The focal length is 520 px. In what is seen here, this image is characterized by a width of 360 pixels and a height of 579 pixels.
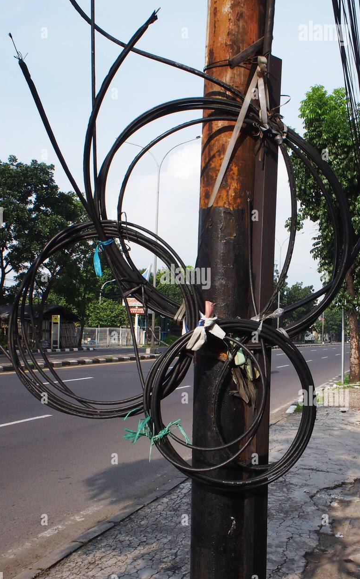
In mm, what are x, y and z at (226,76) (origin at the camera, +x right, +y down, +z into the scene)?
(179, -812, 2019)

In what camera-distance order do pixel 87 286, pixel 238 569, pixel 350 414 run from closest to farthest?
pixel 238 569
pixel 350 414
pixel 87 286

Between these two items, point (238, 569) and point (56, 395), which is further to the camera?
point (56, 395)

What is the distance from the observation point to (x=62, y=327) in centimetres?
3473

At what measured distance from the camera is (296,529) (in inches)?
162

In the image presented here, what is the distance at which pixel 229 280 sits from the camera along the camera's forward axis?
1969 millimetres

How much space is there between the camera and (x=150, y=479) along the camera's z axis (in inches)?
221

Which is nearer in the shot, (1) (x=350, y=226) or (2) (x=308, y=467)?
(1) (x=350, y=226)

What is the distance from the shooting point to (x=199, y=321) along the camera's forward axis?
6.29ft

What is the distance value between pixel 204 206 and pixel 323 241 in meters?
9.87

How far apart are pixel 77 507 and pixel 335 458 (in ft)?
10.6

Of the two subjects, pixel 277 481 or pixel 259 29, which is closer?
pixel 259 29

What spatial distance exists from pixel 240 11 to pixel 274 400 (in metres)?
10.3

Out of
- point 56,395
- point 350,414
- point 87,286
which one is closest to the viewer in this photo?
point 56,395

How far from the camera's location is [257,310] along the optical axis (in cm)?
198

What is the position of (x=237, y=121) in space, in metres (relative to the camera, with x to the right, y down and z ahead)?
(0.21, -0.62, 1.94)

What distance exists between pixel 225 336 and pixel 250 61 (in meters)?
1.06

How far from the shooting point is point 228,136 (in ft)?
6.61

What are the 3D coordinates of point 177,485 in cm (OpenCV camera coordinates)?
(-2, 198, 525)

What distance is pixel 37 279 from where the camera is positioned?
68.5 feet

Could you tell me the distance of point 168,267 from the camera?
2198 mm

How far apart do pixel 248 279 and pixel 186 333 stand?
1.04 feet

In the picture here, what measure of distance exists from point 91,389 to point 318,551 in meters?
8.56
